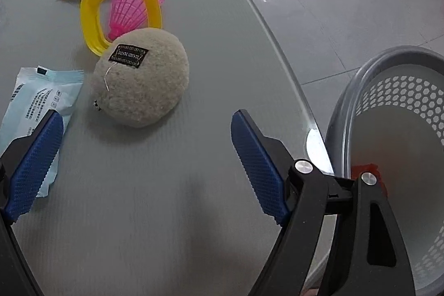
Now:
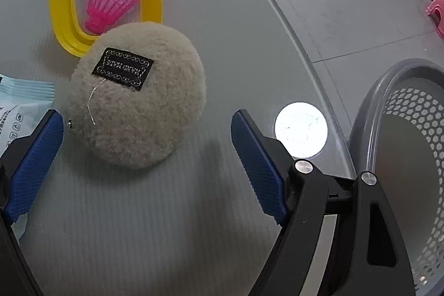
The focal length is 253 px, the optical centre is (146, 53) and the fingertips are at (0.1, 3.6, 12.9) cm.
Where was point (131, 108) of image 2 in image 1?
[131, 79]
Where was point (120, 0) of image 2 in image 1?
[133, 16]
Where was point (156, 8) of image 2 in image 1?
[157, 20]
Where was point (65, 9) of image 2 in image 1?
[93, 24]
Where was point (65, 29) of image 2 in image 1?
[93, 38]
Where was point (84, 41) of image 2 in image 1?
[107, 46]
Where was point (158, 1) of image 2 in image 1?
[158, 15]
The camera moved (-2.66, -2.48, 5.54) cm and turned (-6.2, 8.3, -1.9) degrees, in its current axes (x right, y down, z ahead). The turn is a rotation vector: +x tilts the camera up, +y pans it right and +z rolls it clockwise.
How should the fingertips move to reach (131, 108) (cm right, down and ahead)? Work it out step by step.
Match in image 1: (131, 79)
Lens distortion: small
With the camera's turn undone = (131, 79) rotated by (6.2, -8.3, 1.9) degrees = (93, 51)
Shift in y = 51 − 108 = -57 px
Pixels from centre = 51 − 53 = -2 px
Depth = (focal length × move down − pixels from centre × move ahead) / shift = (253 × (-2.48) − (-2) × 5.54) / (-57) = (-627.44 − (-11.08)) / (-57) = -616.36 / (-57) = 10.8 cm
Right of the camera = (x − centre x) × depth / focal length = (131 − 146) × 10.8 / 253 = -0.6 cm
Down from the camera = (y − centre y) × depth / focal length = (108 − 53) × 10.8 / 253 = 2.3 cm
From the fingertips = (right, down, depth) − fingertips = (-0.6, 2.3, 10.8) − (0.1, 3.6, 12.9) = (-0.7, -1.3, -2.1) cm
Between the fingers? maybe
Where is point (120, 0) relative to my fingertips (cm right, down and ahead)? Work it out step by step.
Match in image 1: (133, 16)
Lens distortion: small
With the camera's turn undone = (133, 16) rotated by (6.2, -8.3, 1.9) degrees = (97, -15)
Shift in x = 97 − 120 = -23 px
Pixels from centre = 97 − 146 = -49 px
Depth = (focal length × move right − pixels from centre × move ahead) / shift = (253 × (-2.66) − (-49) × 5.54) / (-23) = (-672.98 − (-271.46)) / (-23) = -401.52 / (-23) = 17.5 cm
Right of the camera = (x − centre x) × depth / focal length = (120 − 146) × 17.5 / 253 = -1.8 cm
Down from the camera = (y − centre y) × depth / focal length = (0 − 53) × 17.5 / 253 = -3.7 cm
From the fingertips = (right, down, depth) − fingertips = (-1.8, -3.7, 17.5) − (0.1, 3.6, 12.9) = (-1.9, -7.3, 4.6) cm
Between the fingers? no
